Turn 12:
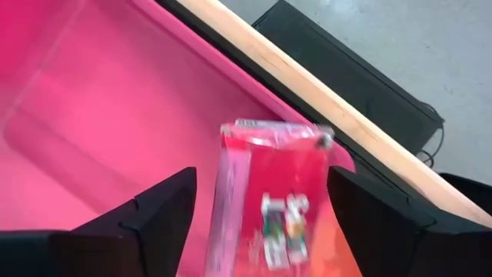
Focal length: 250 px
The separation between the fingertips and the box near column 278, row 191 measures 1.7 cm.
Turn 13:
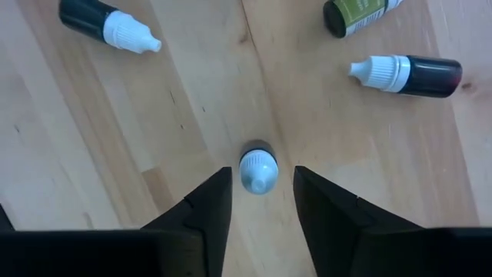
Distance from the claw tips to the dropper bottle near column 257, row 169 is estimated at 0.9 cm.
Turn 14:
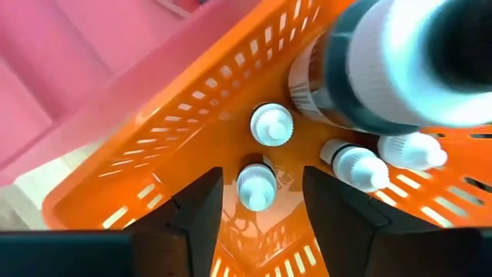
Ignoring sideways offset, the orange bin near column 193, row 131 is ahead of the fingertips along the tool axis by 3.4 cm.
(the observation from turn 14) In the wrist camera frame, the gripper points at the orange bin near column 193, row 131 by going up.
